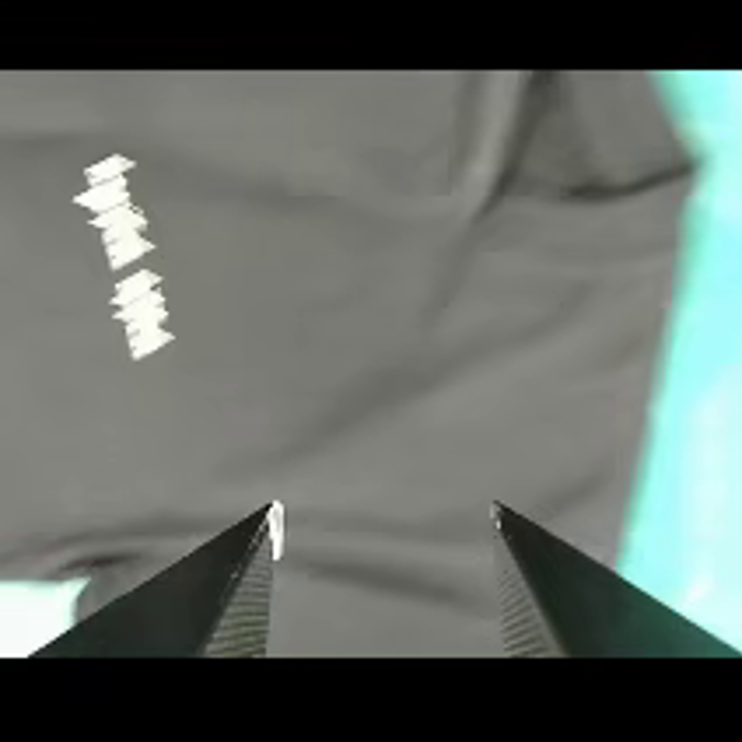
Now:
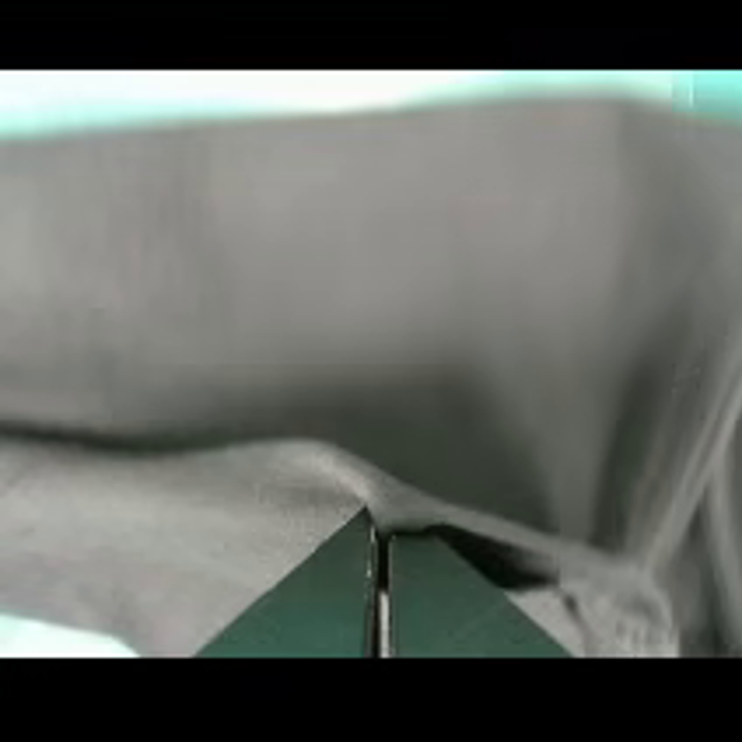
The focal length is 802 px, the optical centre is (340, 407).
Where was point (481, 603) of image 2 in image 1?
on the gripper
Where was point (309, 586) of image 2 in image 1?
on the gripper
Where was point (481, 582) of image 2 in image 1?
on the gripper
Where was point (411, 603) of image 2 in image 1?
on the gripper
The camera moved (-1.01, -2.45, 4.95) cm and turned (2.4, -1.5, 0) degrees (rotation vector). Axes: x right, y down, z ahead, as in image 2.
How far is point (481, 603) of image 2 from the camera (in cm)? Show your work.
In image 1: it moves with the camera, so can't triangulate
Estimated depth ≈ 11.7 cm
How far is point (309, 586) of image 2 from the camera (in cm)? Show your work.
In image 1: it moves with the camera, so can't triangulate
Estimated depth ≈ 12.4 cm
